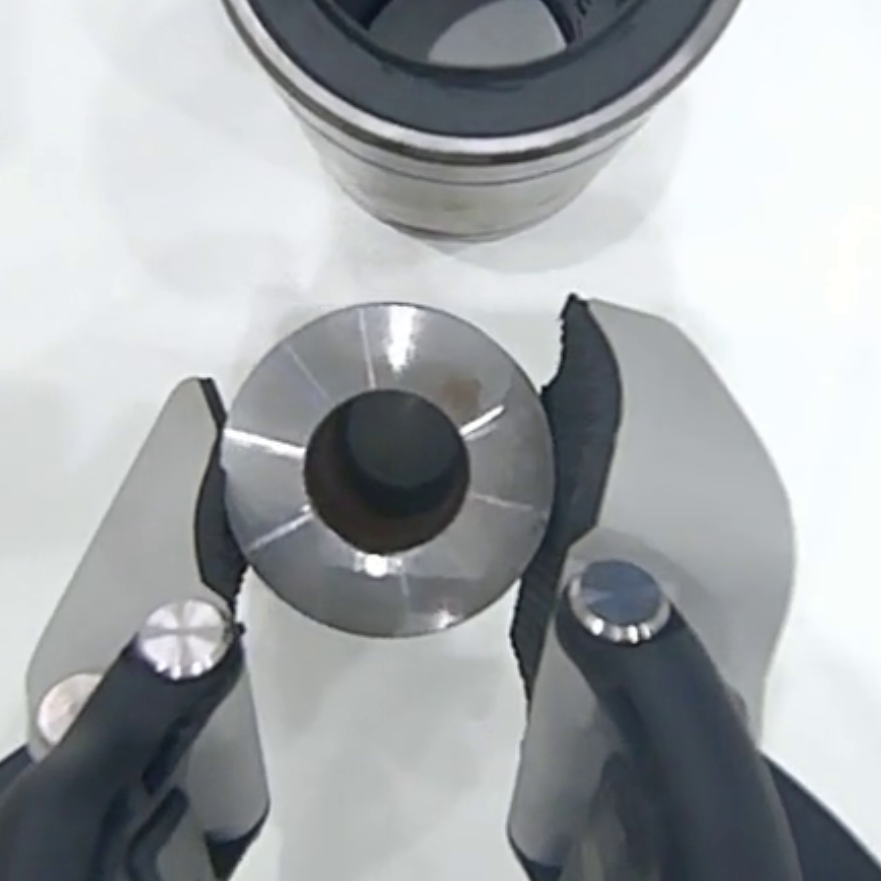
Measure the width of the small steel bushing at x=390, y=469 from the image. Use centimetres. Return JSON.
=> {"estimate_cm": 3.5}
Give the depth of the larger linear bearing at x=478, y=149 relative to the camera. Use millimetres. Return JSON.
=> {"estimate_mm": 86}
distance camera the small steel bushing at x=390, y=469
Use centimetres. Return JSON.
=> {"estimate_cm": 10.3}
